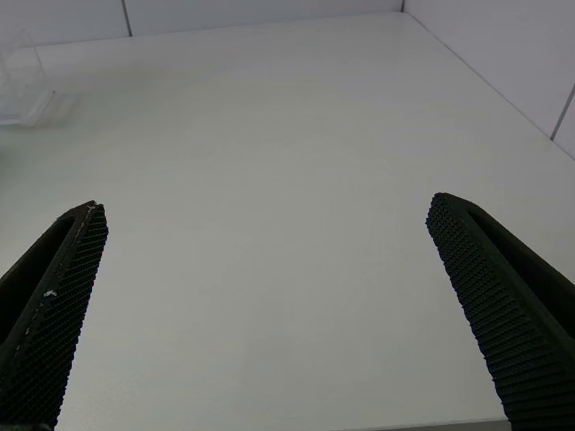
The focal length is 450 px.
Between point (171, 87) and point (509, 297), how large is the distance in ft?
1.677

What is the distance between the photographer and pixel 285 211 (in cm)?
35.9

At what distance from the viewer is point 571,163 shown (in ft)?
1.319

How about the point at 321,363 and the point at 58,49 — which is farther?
the point at 58,49

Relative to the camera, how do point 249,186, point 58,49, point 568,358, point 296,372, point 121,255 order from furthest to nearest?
point 58,49 > point 249,186 > point 121,255 > point 296,372 > point 568,358

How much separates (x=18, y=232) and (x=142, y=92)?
251mm

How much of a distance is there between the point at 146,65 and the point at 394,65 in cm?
31.9

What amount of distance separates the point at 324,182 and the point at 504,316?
30.1 centimetres

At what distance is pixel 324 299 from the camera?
29.4cm

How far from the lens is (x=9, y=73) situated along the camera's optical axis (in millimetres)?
504

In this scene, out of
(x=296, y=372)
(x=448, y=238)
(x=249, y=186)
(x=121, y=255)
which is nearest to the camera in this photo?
(x=448, y=238)

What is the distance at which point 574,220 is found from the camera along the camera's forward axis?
350 mm

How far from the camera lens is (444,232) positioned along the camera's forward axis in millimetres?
119

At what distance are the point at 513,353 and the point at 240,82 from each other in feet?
1.631

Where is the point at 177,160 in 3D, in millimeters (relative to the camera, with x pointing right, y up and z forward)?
(-105, 52, 413)

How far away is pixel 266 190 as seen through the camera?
14.90 inches

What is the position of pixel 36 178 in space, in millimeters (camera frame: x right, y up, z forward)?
(-235, 35, 390)

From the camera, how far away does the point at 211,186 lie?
0.384m

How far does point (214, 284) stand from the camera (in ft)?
0.991

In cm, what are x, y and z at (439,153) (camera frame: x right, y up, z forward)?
(13.6, 5.6, 42.2)

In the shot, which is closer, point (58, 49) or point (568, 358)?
point (568, 358)

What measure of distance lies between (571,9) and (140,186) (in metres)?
0.379

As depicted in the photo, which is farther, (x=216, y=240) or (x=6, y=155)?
(x=6, y=155)
